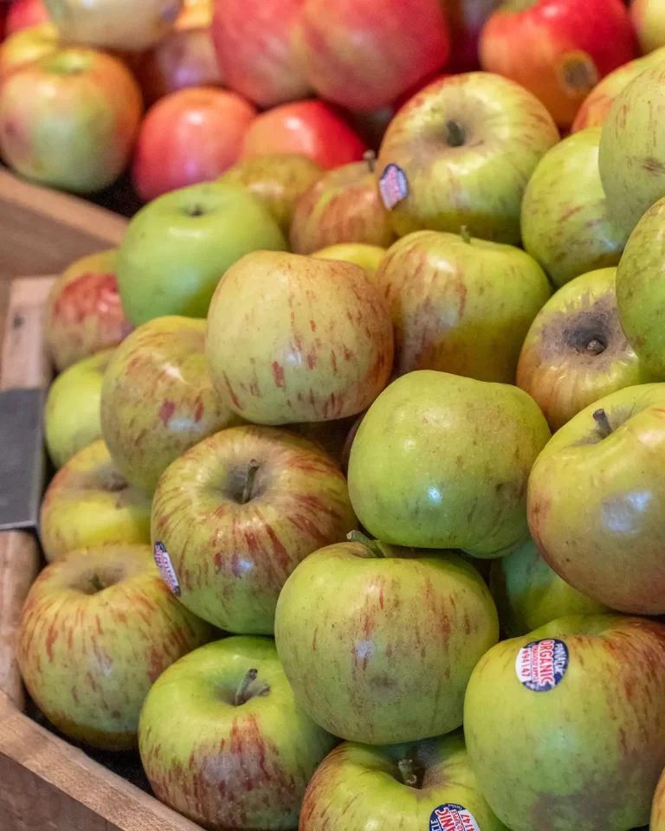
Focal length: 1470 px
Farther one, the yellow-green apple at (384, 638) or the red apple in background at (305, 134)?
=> The red apple in background.
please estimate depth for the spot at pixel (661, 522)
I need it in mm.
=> 451 mm.
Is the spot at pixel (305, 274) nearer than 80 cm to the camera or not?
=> Yes.
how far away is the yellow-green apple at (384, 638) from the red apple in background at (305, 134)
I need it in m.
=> 0.427 m.
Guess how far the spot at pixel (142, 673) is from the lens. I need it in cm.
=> 57.7 cm.
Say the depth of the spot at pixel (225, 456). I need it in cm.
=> 56.8 cm.
